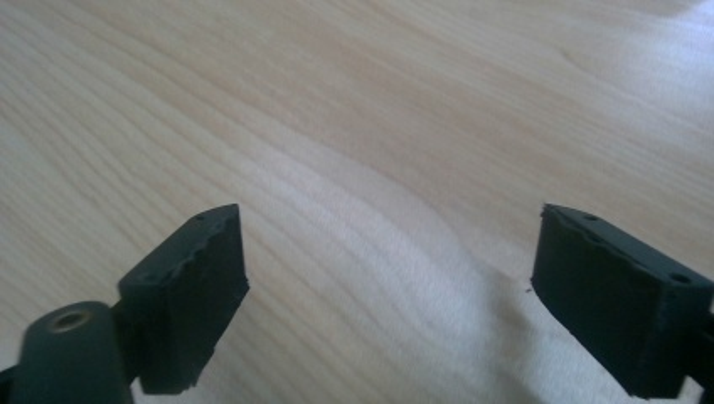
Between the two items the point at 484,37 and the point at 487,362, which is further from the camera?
the point at 484,37

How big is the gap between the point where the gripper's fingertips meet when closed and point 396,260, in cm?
2.1

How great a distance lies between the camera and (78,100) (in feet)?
0.602

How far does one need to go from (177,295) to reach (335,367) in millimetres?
65

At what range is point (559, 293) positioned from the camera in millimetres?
86

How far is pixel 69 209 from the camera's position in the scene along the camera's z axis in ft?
0.501

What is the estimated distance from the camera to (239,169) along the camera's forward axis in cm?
15.3

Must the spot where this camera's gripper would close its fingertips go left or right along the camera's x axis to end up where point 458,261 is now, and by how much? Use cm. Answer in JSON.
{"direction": "right", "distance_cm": 2.6}

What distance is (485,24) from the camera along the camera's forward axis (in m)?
0.178

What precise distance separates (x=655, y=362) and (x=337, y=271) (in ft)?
0.287

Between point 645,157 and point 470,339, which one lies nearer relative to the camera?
point 470,339

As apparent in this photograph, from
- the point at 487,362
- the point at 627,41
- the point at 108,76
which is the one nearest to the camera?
the point at 487,362

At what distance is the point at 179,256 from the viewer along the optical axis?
7.0cm

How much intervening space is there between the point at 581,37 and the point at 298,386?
0.617ft

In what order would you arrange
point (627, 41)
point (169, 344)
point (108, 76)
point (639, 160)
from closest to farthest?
1. point (169, 344)
2. point (639, 160)
3. point (627, 41)
4. point (108, 76)

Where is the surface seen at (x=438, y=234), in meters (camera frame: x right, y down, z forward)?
(0.029, 0.012, 0.130)

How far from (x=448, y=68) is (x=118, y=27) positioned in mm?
188

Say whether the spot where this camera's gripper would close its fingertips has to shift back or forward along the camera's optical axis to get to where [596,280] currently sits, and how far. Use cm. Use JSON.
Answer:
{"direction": "back", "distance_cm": 3.8}

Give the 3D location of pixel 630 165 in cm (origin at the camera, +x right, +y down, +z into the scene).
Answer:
(10.2, -1.3, 13.5)

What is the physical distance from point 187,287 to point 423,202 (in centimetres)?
9.0

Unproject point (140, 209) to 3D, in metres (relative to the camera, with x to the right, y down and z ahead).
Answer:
(-0.088, 0.003, 0.149)

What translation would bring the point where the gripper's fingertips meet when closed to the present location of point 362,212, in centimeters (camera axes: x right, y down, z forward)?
(-0.6, -0.2, 2.5)

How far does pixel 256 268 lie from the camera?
0.132 m

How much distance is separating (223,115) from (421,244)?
108 millimetres

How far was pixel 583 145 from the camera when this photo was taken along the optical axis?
141 millimetres

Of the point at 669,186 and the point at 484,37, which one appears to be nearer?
the point at 669,186

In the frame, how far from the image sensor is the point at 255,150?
0.513ft
